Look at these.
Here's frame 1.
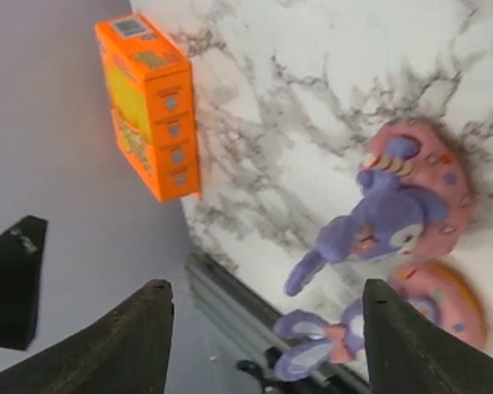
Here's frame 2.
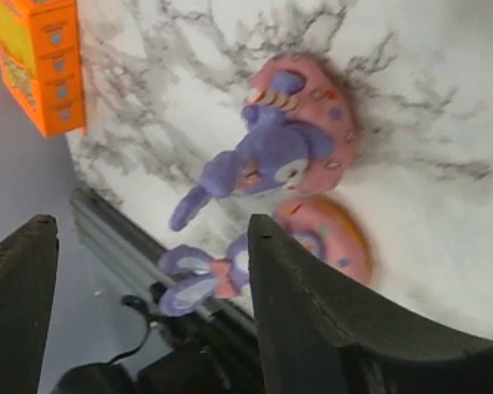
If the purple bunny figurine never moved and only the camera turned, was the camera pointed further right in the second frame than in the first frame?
yes
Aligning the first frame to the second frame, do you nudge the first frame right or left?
left
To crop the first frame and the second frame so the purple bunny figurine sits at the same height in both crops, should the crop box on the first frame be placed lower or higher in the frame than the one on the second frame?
lower
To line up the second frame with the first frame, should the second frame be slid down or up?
down
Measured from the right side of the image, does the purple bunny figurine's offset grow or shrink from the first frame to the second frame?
grow
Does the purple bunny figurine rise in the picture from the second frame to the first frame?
no
